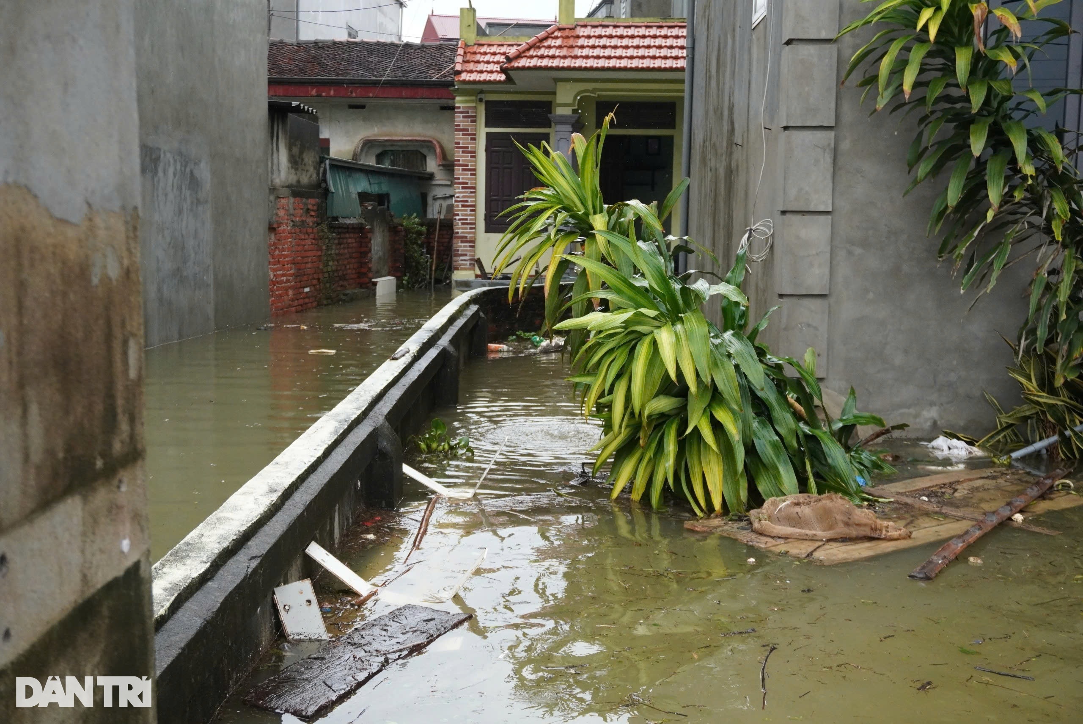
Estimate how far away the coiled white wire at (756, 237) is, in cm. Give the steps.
Endpoints: (760, 221), (759, 261)
Real size ≈ 26.5 cm
Size in the image = √((760 - 759)² + (261 - 221)²) = 40 px
Focal length ≈ 1020 px
Depth = focal length · real size / size in the image = 1020 · 26.5 / 40 = 675.8 cm
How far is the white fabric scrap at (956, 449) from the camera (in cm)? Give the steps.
Endpoints: (930, 442), (983, 455)
Real size ≈ 34.0 cm
Size in the image = √((983 - 930)² + (455 - 442)²) = 55 px
Depth = focal length · real size / size in the image = 1020 · 34.0 / 55 = 630.5 cm
